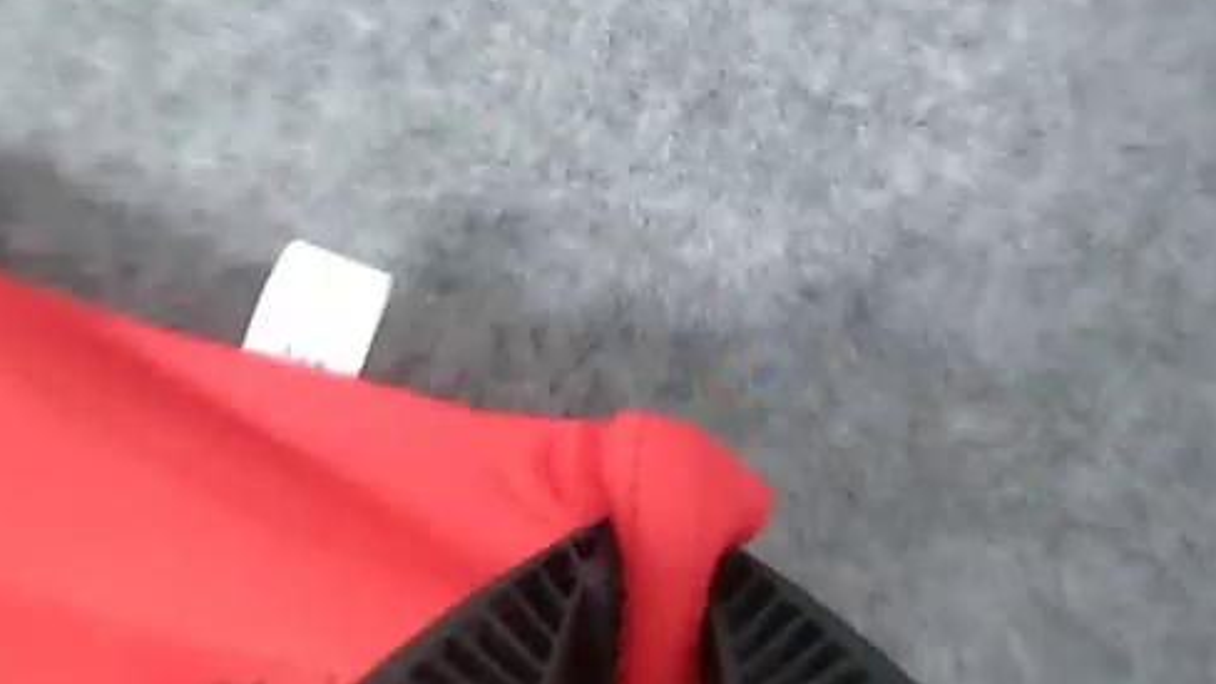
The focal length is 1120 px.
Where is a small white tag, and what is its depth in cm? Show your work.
Position in the image: (319, 304)
Edge pixels: (263, 290), (374, 333)
Size in pixels = sqrt((374 - 263)^2 + (333 - 290)^2) = 119 px
Actual size: about 1.7 cm
Depth = focal length * actual size / size in pixels = 1120 * 1.7 / 119 = 16.0 cm
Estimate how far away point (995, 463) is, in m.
0.180
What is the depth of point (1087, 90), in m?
0.178
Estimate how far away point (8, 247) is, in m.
0.161
